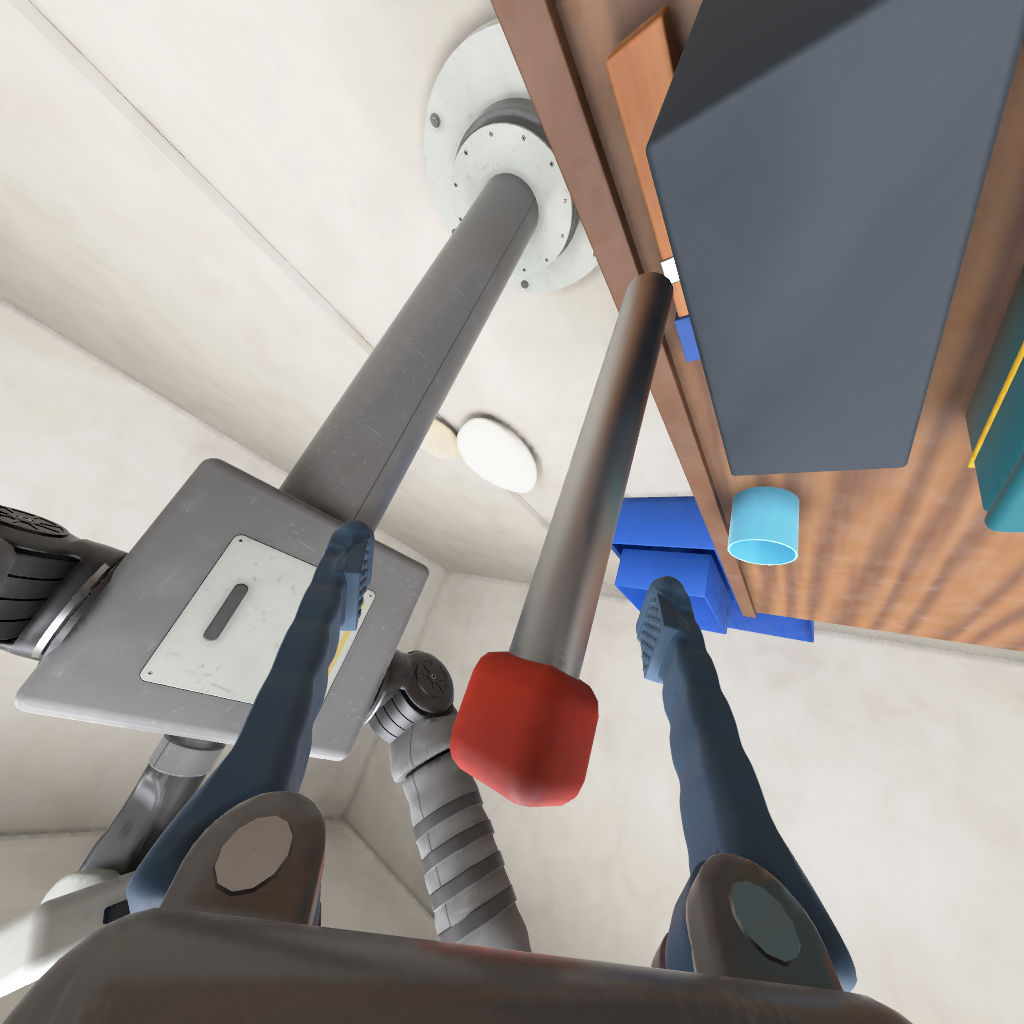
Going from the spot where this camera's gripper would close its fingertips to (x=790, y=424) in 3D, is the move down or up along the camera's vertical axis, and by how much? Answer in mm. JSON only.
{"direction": "up", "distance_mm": 65}

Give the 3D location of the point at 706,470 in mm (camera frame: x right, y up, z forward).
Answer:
(277, 59, 531)

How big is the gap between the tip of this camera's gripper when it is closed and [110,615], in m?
0.427

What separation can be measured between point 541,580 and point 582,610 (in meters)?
0.015

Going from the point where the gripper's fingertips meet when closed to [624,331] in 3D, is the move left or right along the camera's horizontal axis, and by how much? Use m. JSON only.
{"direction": "right", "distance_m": 0.048}

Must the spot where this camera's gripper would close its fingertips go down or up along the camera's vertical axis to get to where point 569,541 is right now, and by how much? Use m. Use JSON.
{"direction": "up", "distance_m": 0.022}

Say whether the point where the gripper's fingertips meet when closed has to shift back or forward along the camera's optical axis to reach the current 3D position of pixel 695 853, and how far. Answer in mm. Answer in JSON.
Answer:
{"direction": "back", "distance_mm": 94}

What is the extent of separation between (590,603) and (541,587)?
1.5cm

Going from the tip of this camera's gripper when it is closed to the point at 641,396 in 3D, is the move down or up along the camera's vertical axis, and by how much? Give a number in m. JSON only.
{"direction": "up", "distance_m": 0.075}

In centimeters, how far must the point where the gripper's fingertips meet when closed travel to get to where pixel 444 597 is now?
555.7

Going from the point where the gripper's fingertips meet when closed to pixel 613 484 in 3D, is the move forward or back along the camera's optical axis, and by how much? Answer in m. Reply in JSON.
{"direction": "back", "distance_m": 0.048}

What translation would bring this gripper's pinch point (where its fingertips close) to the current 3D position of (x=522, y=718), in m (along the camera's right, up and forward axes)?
(0.003, -0.019, -0.084)

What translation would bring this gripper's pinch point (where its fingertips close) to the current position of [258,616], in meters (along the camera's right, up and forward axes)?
(-0.290, -0.089, 0.253)

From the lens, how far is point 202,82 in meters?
1.024

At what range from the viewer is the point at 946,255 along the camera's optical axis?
3.49 inches

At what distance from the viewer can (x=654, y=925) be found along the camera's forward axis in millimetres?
2613

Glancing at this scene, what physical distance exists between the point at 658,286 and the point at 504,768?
7.49 inches

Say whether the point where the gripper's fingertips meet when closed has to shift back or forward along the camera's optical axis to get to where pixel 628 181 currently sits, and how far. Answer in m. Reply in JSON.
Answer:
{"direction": "forward", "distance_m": 0.113}

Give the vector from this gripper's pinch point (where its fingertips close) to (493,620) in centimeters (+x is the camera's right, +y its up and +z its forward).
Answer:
(-23.7, -136.3, 460.4)

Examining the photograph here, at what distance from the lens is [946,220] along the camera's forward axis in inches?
3.30
